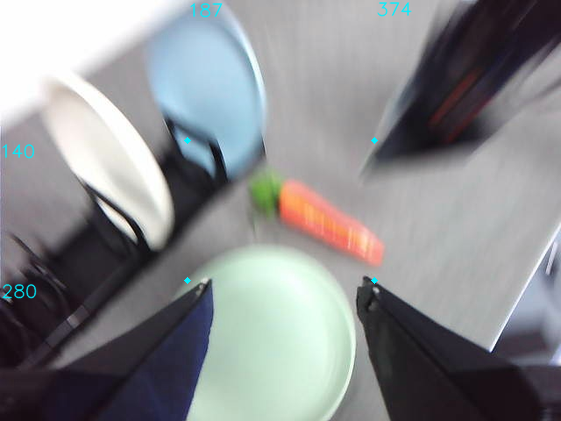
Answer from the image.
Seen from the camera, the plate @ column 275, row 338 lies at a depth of 432mm.
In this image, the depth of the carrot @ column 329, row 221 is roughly 486mm.
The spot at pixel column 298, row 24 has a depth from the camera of 769mm.
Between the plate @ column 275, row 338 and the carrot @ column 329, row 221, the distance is 150mm.
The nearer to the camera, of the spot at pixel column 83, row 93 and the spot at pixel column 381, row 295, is the spot at pixel column 381, row 295.
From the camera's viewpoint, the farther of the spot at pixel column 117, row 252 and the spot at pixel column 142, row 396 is the spot at pixel column 117, row 252.
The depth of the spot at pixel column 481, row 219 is 493mm.
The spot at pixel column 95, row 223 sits 529mm from the camera.
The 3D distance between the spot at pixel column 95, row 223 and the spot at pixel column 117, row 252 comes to 55mm.
